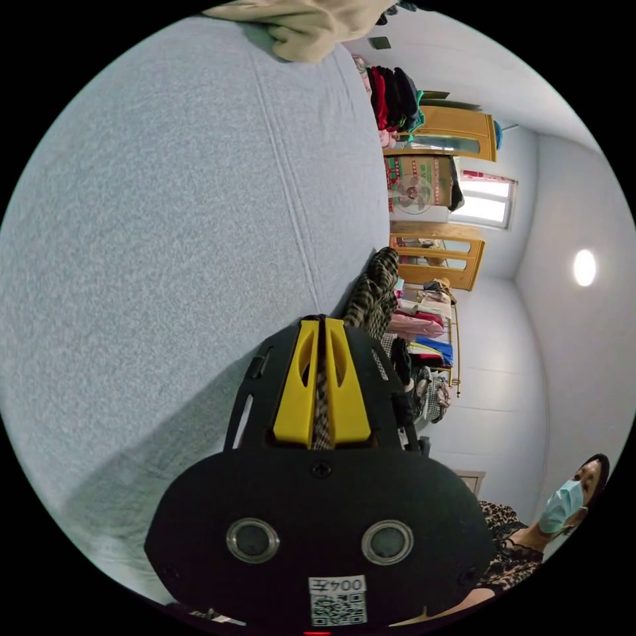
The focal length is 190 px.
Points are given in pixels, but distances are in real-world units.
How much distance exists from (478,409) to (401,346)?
1772mm

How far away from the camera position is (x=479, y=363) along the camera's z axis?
2271 millimetres

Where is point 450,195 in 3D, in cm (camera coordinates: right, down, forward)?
(195.6, -195.8, 202.6)

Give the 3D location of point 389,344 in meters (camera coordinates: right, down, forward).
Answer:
(0.660, 0.193, 1.745)

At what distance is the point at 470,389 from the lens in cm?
211.9

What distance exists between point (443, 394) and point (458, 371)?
0.698 metres

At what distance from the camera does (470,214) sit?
2738 mm

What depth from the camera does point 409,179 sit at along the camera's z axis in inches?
73.24

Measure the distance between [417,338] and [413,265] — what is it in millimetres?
1793

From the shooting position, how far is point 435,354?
190.2 centimetres

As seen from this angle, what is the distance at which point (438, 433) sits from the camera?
1940 mm

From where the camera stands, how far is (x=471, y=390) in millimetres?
2104

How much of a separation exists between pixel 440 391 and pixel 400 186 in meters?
2.662

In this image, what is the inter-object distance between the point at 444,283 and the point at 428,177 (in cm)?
177.3

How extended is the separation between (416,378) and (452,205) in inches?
105.40

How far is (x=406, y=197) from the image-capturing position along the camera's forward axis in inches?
80.68

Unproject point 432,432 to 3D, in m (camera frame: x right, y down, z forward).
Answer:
(1.467, 1.427, 1.973)

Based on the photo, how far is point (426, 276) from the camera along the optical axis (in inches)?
131.68
